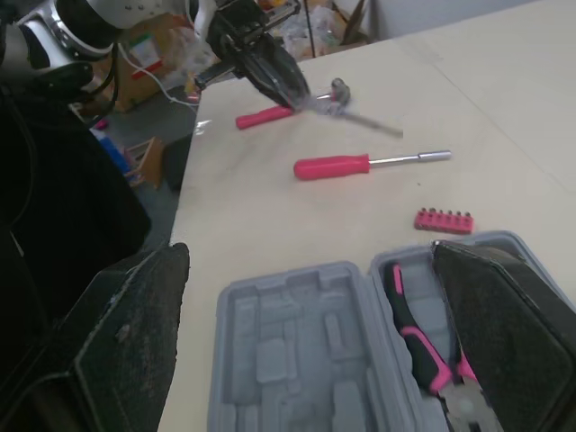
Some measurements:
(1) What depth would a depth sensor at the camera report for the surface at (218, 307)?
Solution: 0.301 m.
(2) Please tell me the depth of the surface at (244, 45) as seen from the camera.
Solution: 0.302 m.
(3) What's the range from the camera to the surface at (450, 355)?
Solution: 0.223 m.
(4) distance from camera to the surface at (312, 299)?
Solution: 0.288 m.
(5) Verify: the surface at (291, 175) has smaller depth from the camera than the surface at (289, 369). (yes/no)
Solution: No.
